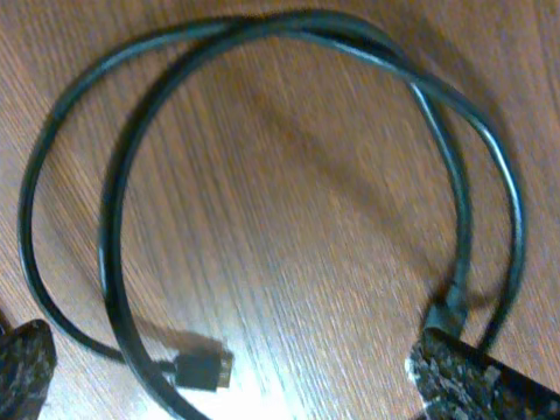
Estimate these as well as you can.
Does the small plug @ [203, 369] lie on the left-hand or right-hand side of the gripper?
left

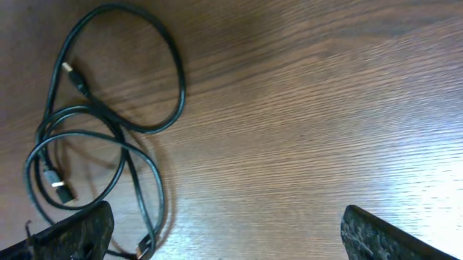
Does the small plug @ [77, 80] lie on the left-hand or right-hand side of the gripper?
left

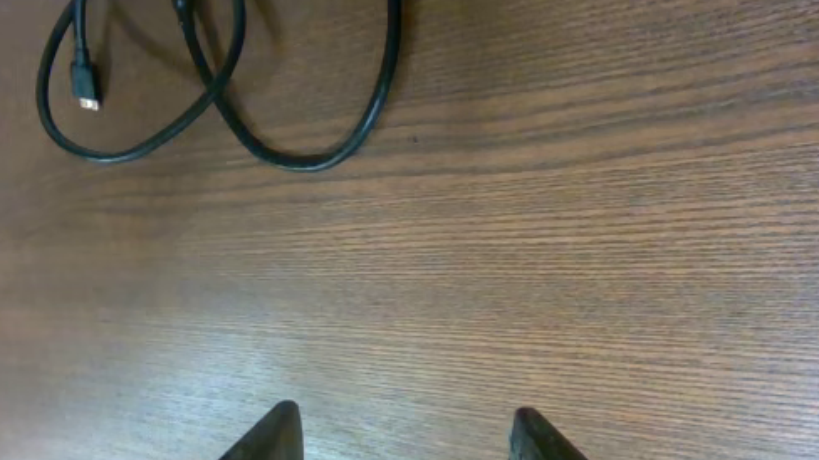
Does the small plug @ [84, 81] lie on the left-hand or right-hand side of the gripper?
left

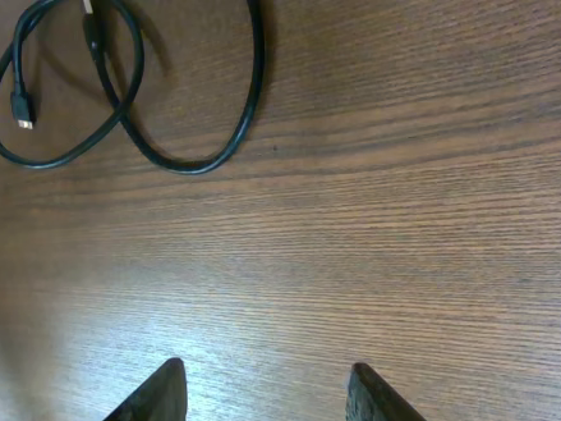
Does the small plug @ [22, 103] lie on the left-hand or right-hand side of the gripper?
left

